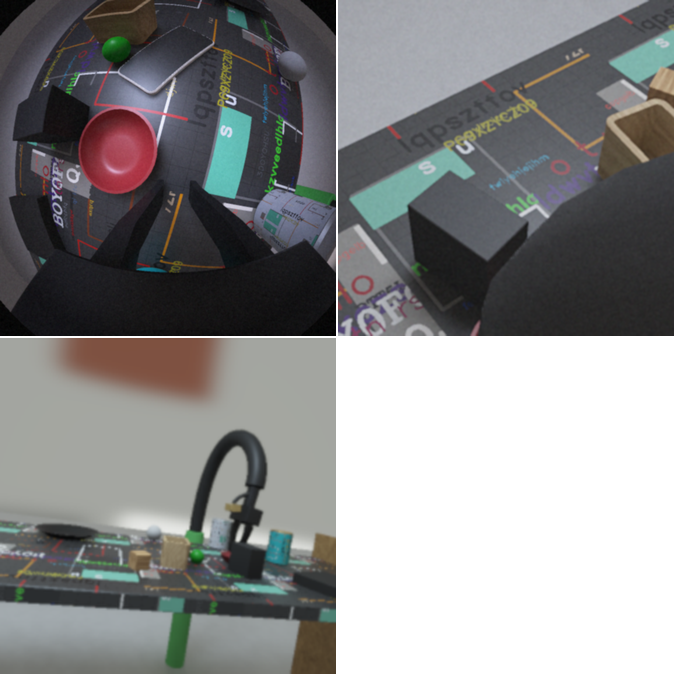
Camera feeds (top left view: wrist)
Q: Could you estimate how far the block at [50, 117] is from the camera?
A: That's 82 mm.
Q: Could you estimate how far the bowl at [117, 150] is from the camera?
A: That's 145 mm.
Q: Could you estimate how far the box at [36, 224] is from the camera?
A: That's 135 mm.
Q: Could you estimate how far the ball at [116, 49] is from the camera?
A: That's 108 mm.
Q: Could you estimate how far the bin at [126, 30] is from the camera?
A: That's 105 mm.
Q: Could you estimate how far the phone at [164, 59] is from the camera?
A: That's 131 mm.
